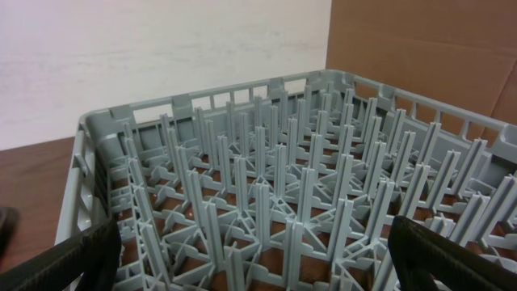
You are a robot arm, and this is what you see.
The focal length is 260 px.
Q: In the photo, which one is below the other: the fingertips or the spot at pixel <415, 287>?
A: The spot at pixel <415, 287>.
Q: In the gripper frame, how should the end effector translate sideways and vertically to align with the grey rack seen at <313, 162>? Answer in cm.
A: Right: 7.5 centimeters / down: 9.7 centimeters.
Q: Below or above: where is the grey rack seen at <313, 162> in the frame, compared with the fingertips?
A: Above.
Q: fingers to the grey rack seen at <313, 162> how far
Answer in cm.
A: 27.1 centimeters.
